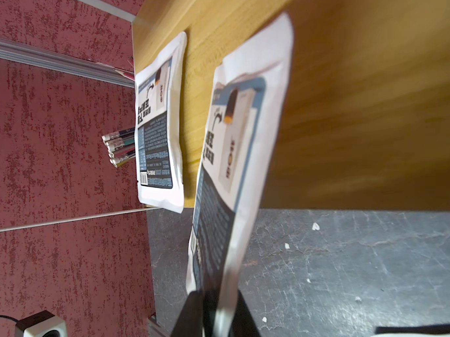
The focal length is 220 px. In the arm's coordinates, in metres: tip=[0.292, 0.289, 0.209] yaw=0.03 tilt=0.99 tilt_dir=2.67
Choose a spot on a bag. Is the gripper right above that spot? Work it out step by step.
Bag: pixel (157, 80)
Where the gripper would land: (376, 230)
Offset right in the picture ≈ -0.105 m
Offset up in the picture ≈ 0.123 m
Picture right, in the arm's axes = (cos(yaw), sin(yaw)) = (cos(0.03), sin(0.03)) = (1.000, 0.030)
Picture up, in the arm's axes = (-sin(yaw), cos(yaw)) = (-0.030, 1.000)
Move = offset right · picture right + offset up · picture up = -0.105 · (1.000, 0.030) + 0.123 · (-0.030, 1.000) = (-0.109, 0.120) m
Goal = tip + move = (0.292, 0.289) + (-0.109, 0.120) = (0.183, 0.409) m
Length of the move = √((-0.109)² + 0.120²) = 0.162 m
Lined up (within 0.02 m)? 0.162 ≥ 0.02, so no
